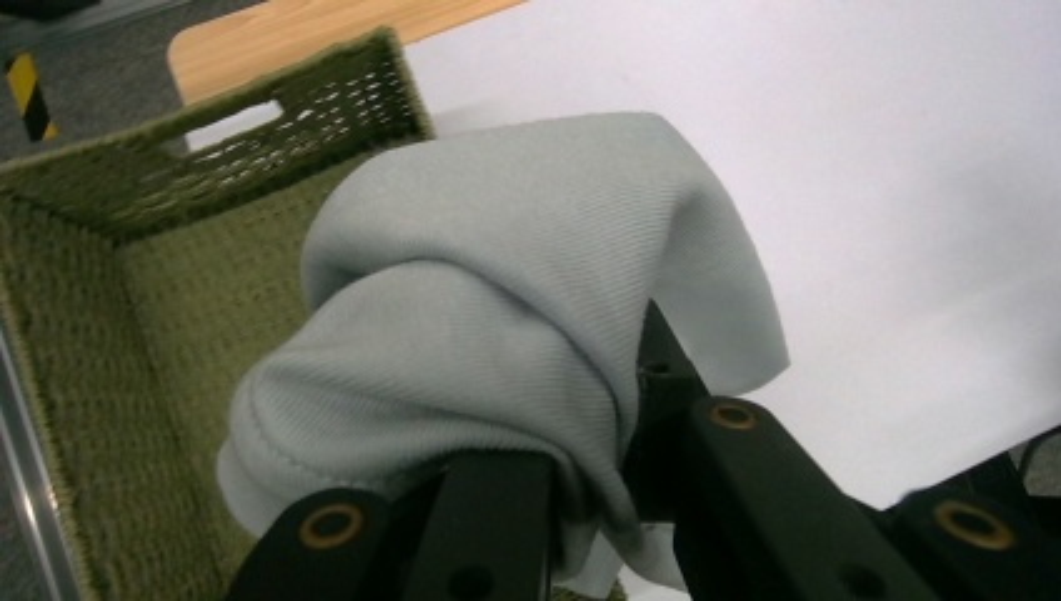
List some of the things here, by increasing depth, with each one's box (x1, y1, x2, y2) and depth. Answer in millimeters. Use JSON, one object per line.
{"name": "green woven basket", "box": [0, 30, 430, 598], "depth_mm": 412}
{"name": "wooden board", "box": [168, 0, 523, 105], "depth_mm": 462}

